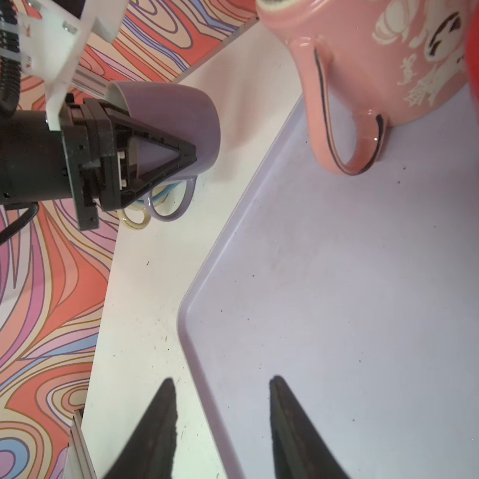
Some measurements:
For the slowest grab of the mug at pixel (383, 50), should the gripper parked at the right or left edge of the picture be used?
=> Left.
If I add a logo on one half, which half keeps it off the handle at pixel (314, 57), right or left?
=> Left.
